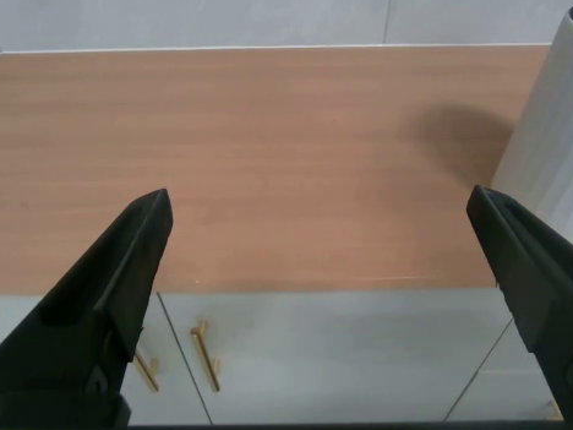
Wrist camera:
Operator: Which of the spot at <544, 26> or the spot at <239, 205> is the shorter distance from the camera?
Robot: the spot at <239, 205>
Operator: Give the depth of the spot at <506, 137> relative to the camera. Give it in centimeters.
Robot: ~59.9 centimetres
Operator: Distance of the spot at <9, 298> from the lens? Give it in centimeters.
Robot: ~39.8 centimetres
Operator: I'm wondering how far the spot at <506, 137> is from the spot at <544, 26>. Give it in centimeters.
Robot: ~42.5 centimetres
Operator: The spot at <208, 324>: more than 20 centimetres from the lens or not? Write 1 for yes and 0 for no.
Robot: 1
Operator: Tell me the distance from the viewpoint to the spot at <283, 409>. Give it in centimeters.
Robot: ~70.0 centimetres
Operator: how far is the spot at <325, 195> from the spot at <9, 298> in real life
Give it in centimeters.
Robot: ~35.7 centimetres
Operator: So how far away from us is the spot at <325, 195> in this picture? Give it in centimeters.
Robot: ~49.9 centimetres
